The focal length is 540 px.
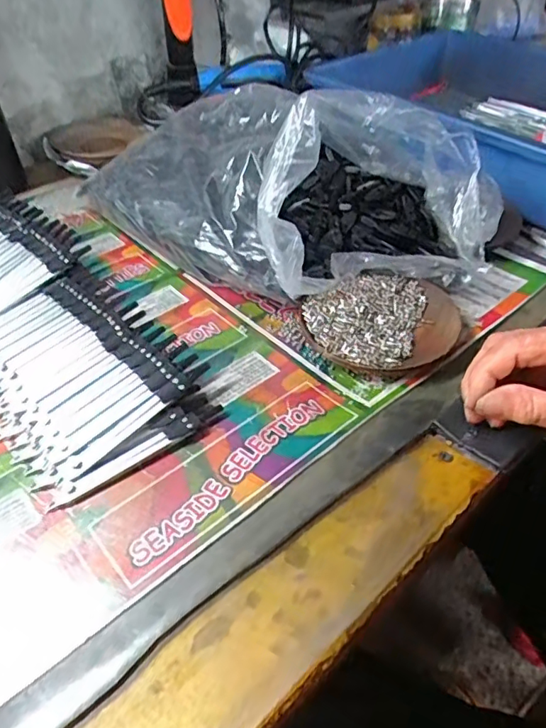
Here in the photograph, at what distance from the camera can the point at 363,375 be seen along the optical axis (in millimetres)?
374

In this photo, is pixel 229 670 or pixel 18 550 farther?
pixel 18 550

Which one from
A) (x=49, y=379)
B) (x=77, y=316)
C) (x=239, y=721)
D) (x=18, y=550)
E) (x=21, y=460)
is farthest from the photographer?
(x=77, y=316)

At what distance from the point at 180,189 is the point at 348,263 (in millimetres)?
166

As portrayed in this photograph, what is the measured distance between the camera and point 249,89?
1.608 ft

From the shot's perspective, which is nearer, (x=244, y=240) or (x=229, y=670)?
(x=229, y=670)

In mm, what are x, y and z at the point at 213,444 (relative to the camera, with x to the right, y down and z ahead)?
(-37, 50, 337)

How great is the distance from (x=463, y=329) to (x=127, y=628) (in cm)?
30.6

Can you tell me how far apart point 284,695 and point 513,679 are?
0.76m

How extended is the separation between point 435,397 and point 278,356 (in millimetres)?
115

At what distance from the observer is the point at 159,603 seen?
264mm

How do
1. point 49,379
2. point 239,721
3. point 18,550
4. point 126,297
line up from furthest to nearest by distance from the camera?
point 126,297 > point 49,379 > point 18,550 > point 239,721

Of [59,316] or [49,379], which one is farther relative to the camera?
[59,316]

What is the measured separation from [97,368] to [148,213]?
173 millimetres

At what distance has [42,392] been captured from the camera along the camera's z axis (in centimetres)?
36.0

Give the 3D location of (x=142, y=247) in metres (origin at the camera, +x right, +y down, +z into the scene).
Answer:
(-0.124, -0.111, 0.512)

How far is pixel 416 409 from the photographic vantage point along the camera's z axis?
35.2 cm

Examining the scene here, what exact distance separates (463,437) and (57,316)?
11.93 inches

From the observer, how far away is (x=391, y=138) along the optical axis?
442 mm

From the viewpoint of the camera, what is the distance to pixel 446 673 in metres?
0.80

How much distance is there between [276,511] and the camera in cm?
29.8

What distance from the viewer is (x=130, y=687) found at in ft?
0.78

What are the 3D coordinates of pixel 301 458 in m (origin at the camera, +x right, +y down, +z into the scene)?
(0.017, 0.056, 0.324)
